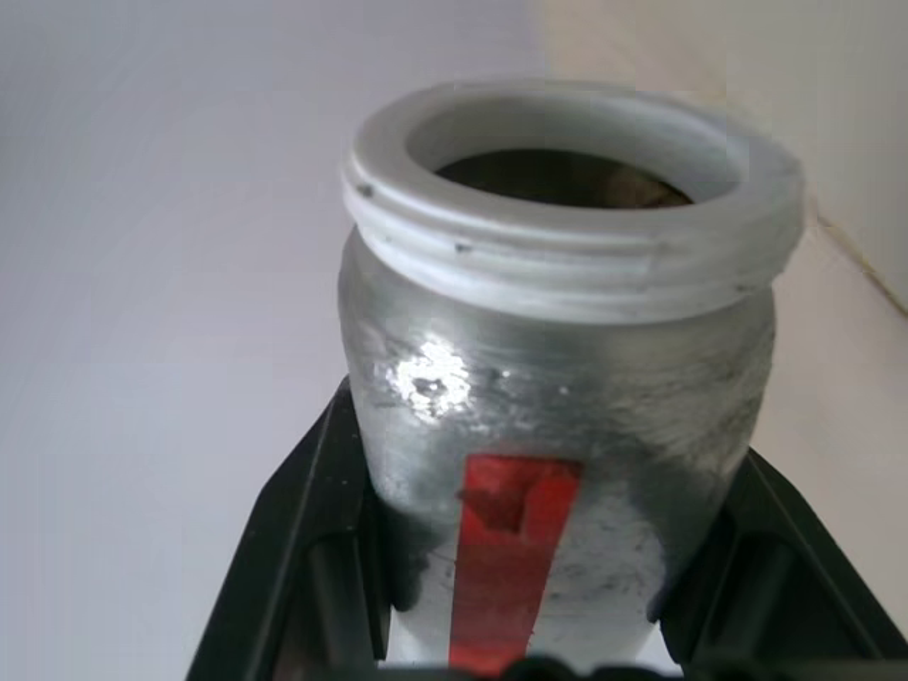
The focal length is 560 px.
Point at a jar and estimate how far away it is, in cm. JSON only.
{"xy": [541, 443], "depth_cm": 5.4}
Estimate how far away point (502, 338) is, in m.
0.052
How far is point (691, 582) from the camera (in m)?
0.067
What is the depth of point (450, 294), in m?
0.053
